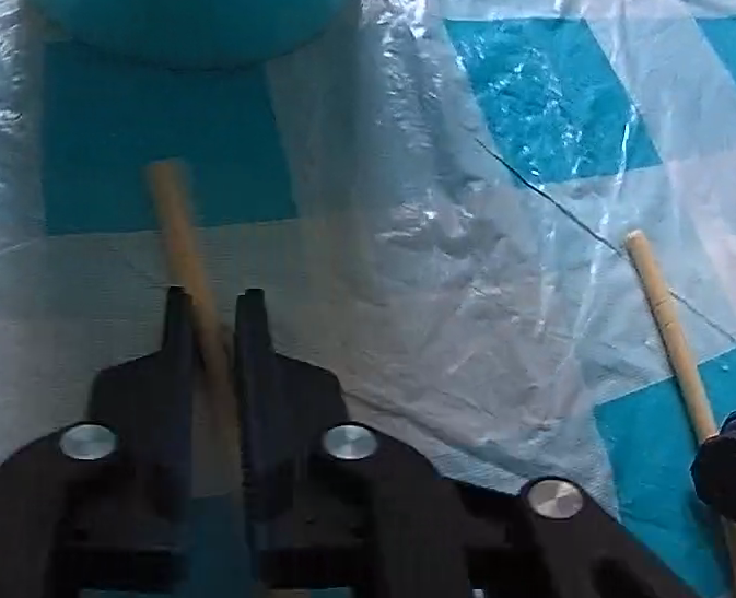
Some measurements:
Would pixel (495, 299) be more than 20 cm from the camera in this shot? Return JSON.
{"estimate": false}

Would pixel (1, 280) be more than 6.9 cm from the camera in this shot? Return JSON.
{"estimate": true}

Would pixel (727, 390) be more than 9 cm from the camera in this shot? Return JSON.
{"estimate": true}

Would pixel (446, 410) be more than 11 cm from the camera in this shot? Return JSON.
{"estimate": true}

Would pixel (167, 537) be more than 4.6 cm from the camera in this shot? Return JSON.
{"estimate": true}

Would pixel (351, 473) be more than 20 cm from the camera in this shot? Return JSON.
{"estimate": false}

